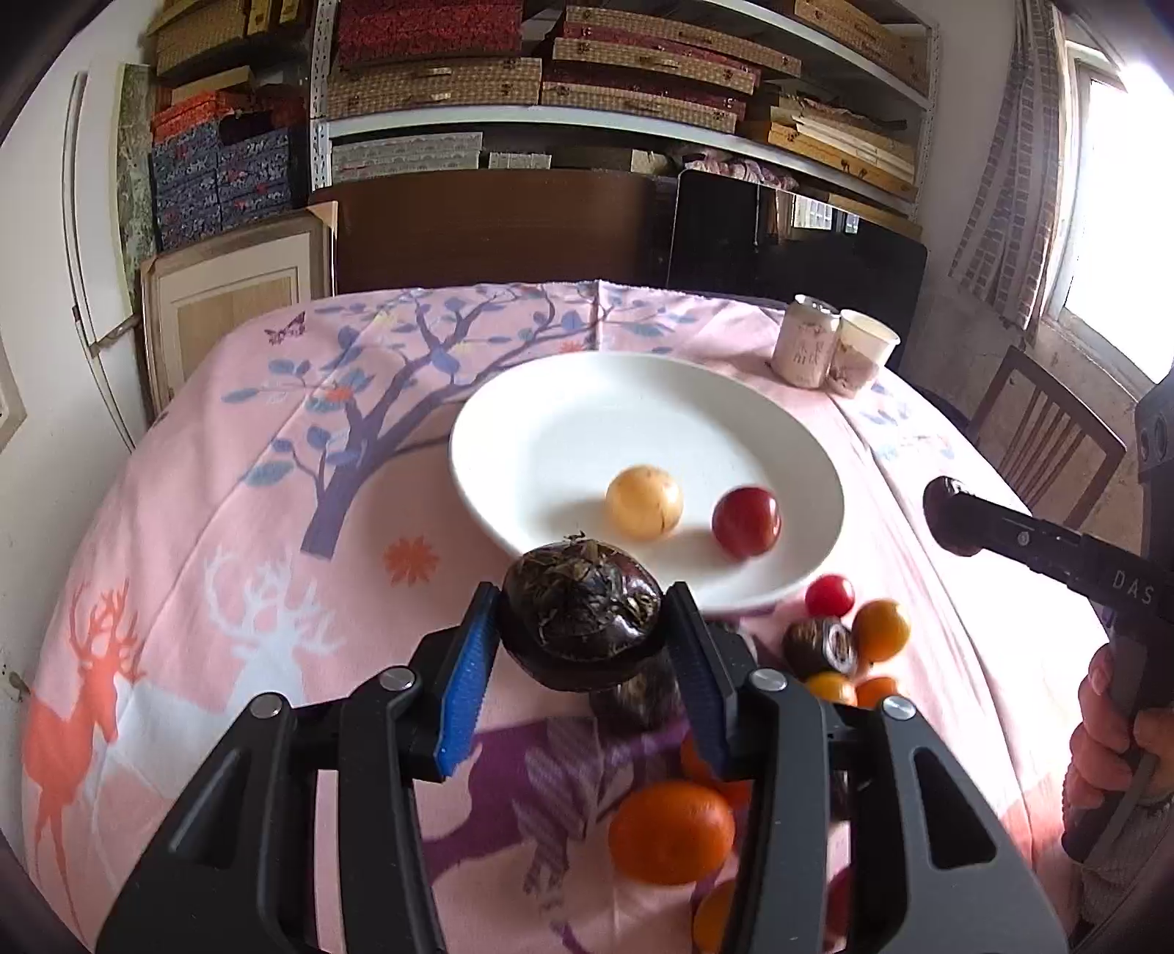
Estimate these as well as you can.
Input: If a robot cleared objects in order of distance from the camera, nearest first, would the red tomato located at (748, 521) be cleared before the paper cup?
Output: Yes.
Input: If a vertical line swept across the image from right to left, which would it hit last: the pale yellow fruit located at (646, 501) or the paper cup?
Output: The pale yellow fruit.
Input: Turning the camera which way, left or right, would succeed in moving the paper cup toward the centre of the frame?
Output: Right.
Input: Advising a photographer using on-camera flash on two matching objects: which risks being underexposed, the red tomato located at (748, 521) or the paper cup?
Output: The paper cup.
